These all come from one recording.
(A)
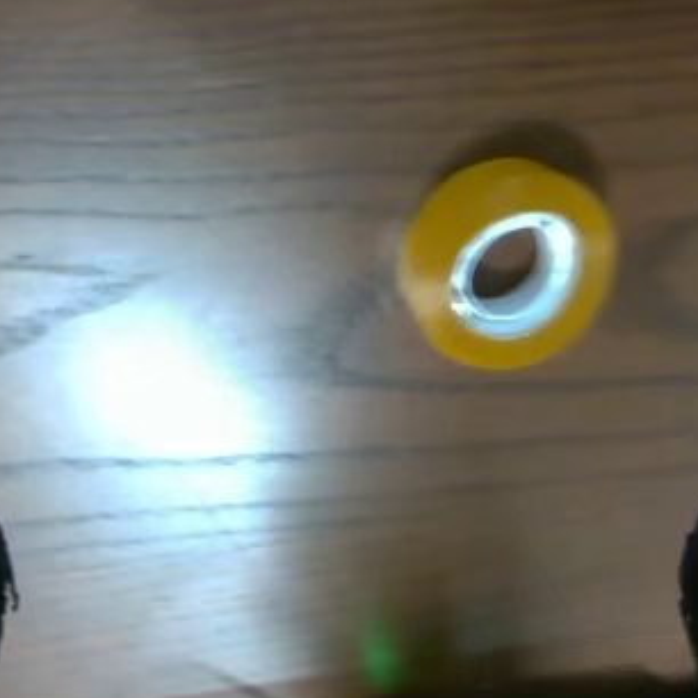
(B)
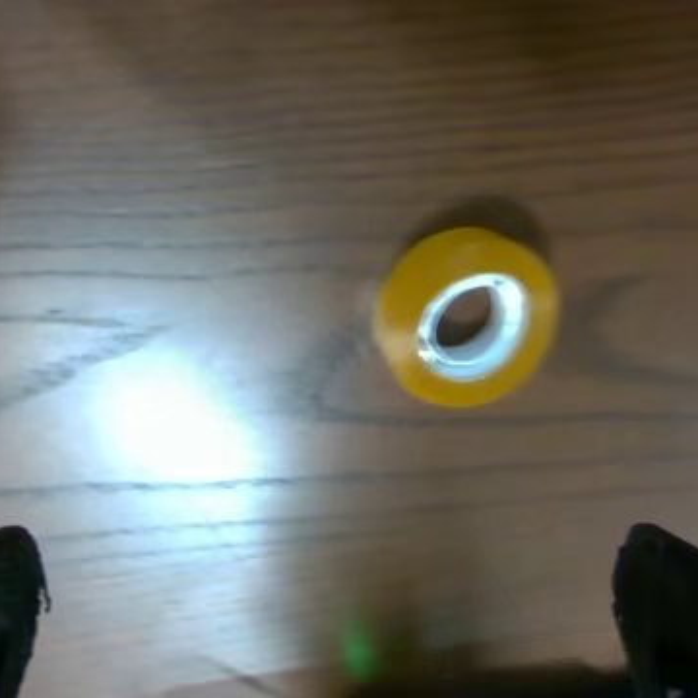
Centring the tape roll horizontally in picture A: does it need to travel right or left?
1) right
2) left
2
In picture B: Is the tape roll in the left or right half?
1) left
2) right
2
